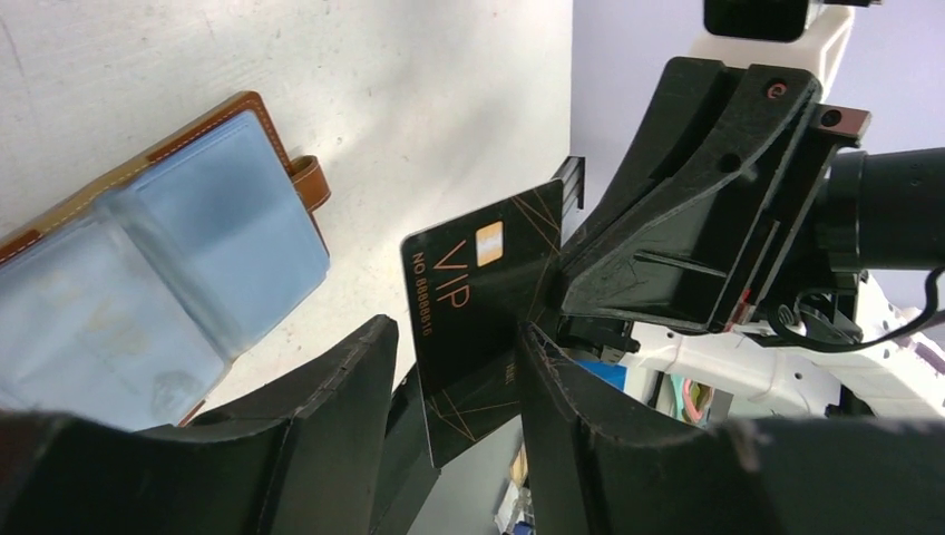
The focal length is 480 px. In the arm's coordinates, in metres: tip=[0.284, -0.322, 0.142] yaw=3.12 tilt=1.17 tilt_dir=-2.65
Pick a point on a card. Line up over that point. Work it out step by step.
Card: at (480, 261)
Spot straight below the gripper: (453, 328)
Error right in the picture ≈ -0.006 m (as if seen from straight overhead; perspective puts the point's pixel right of the landing spot)
Error up in the picture ≈ 0.027 m
Picture right, in the arm's axes = (cos(yaw), sin(yaw)) = (cos(3.12), sin(3.12)) = (-1.000, 0.022)
Picture up, in the arm's axes = (-sin(yaw), cos(yaw)) = (-0.022, -1.000)
Move = error right * picture right + error up * picture up = -0.006 * (-1.000, 0.022) + 0.027 * (-0.022, -1.000) = (0.005, -0.027) m
Target = tip + move = (0.284, -0.322) + (0.005, -0.027) = (0.289, -0.349) m
Length of the move = sqrt(0.005^2 + (-0.027)^2) = 0.027 m
Lined up to begin with (within 0.02 m)? 0.027 >= 0.02, so no
